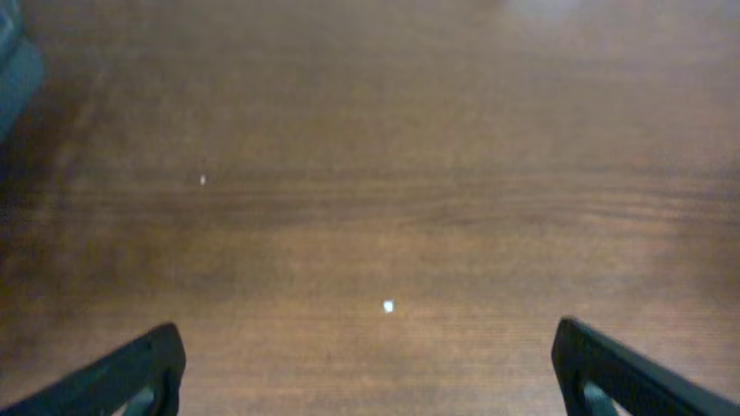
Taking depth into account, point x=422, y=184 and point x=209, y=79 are 183 millimetres apart.
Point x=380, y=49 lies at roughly 313 millimetres from the camera.
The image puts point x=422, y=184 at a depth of 262 millimetres.
